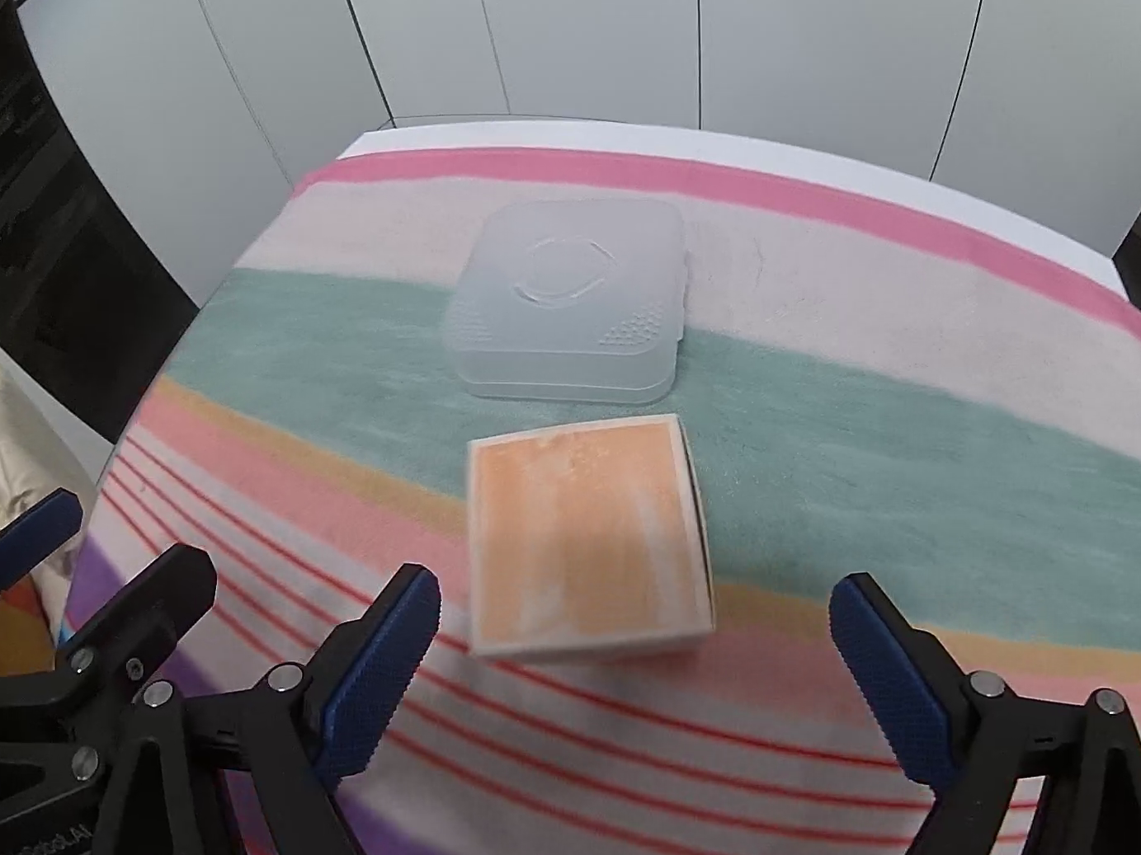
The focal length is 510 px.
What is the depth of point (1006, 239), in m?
0.20
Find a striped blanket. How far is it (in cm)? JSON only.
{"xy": [917, 490], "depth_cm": 14.6}
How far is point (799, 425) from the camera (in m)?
0.16
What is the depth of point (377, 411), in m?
0.18
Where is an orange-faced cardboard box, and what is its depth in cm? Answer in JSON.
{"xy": [589, 539], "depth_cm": 10.2}
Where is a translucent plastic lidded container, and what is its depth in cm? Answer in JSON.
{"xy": [568, 296], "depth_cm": 16.2}
